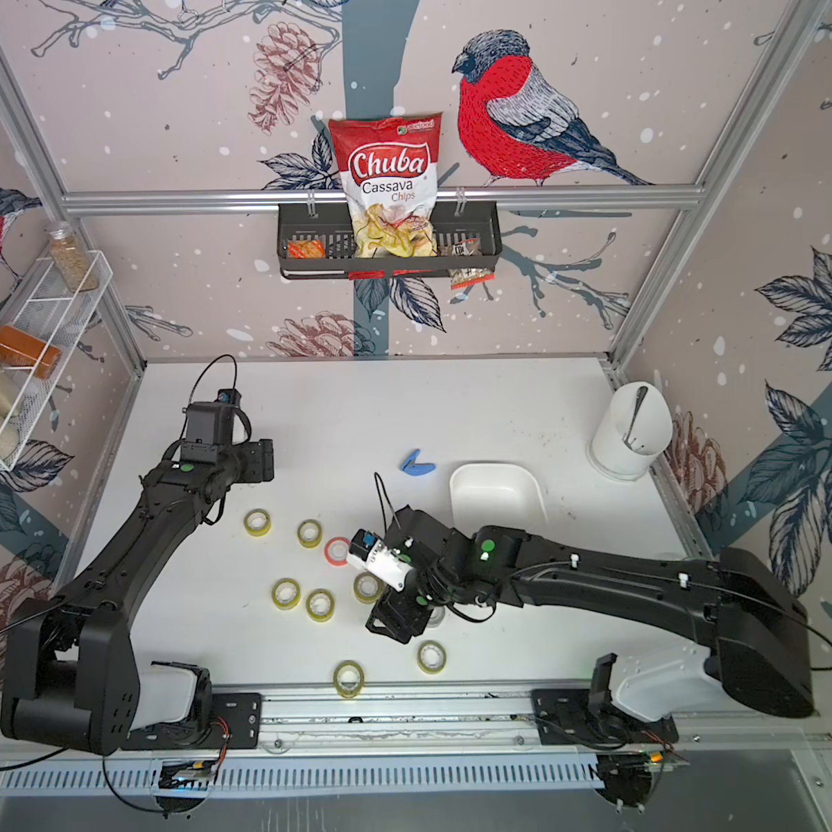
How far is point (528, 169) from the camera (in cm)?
94.1
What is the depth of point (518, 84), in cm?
83.1
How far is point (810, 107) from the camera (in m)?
0.728
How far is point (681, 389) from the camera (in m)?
1.087
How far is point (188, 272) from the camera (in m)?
1.094
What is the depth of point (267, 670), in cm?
82.3
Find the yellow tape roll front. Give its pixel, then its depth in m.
(430, 654), 0.801 m
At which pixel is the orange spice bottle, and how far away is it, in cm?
(10, 347), 72.4 cm
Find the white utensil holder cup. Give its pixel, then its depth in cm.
(631, 432), 97.6 cm
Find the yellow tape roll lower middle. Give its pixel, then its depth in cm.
(320, 604), 85.3 cm
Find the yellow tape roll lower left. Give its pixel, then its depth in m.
(286, 593), 0.864 m
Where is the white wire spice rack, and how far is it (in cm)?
(37, 340), 74.6 cm
